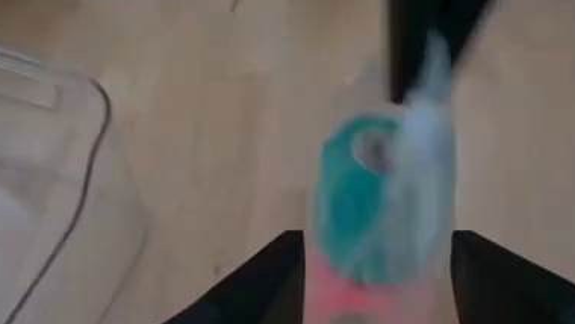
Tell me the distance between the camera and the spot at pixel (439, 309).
27.7 cm
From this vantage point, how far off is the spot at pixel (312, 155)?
34.0 cm
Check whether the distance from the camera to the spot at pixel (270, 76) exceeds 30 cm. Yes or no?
yes
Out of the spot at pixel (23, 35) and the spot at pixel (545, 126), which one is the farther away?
the spot at pixel (23, 35)
